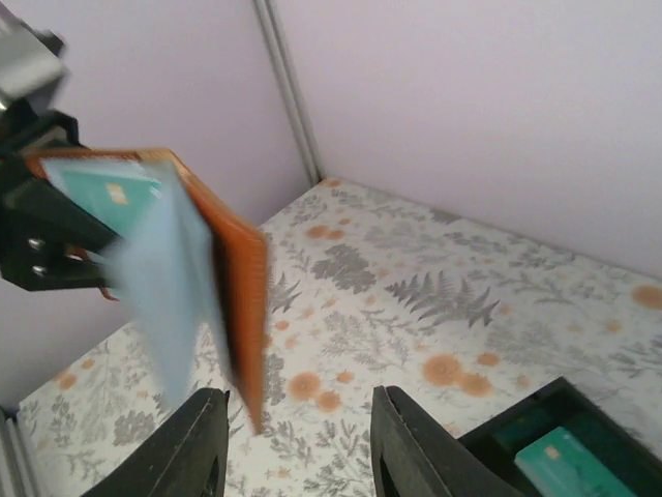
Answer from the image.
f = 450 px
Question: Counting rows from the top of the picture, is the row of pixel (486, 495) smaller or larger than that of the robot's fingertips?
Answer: Larger

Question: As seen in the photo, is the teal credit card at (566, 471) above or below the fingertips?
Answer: Below

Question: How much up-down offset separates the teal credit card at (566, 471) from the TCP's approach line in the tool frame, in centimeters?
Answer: Down: 27.7cm

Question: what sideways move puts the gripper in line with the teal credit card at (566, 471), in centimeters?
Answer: Right: 23.7cm

